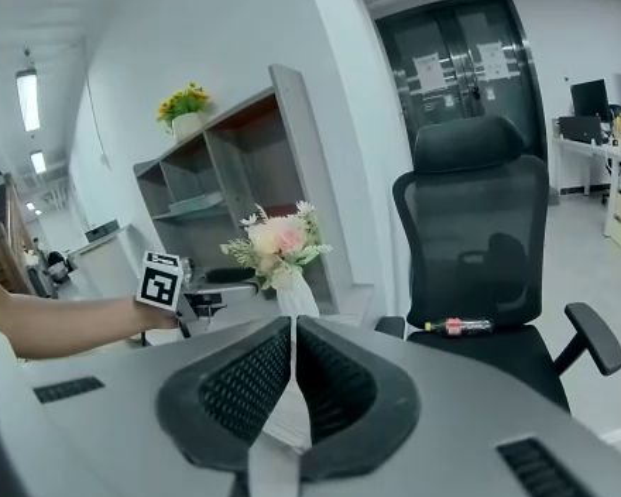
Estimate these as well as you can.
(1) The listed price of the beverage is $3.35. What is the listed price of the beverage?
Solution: The listed price of the beverage is $3.35.
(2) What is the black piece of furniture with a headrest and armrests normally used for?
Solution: It is normally used for sitting, typically while working at a desk.
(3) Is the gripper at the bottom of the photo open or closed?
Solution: The gripper appears closed, with the tips of its fingers almost touching.
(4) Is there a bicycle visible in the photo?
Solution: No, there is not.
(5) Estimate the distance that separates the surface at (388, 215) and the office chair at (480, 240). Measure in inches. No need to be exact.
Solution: ~11 inches
